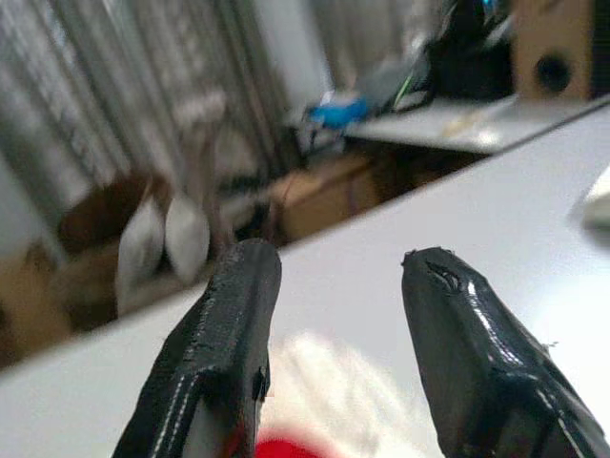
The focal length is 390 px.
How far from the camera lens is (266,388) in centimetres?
8.6

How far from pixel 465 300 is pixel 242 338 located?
4.1 cm

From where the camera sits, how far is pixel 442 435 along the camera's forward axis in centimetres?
7.7

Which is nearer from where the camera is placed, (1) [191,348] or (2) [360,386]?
(1) [191,348]

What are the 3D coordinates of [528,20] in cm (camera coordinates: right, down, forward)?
(57.4, -53.9, 99.9)

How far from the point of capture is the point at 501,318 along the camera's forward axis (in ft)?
0.221

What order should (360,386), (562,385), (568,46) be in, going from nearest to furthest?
(562,385)
(360,386)
(568,46)

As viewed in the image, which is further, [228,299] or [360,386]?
[360,386]

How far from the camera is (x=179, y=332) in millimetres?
66

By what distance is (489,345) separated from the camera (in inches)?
2.47

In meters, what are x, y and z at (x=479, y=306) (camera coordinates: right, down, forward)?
(0.031, 0.014, 0.070)

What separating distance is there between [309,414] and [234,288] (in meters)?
0.294

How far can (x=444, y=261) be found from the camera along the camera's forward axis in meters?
0.084

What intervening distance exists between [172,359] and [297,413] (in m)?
0.303

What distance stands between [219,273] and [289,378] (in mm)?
321

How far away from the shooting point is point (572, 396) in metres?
0.058

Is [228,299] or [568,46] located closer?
[228,299]

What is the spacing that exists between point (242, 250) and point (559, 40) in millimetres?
1170

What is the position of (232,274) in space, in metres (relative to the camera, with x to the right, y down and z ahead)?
(-0.016, 0.010, 0.081)

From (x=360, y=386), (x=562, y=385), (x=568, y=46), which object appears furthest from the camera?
(x=568, y=46)

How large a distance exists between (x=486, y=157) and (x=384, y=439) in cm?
86.1

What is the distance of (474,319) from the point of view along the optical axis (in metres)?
0.067

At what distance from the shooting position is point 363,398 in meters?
0.336
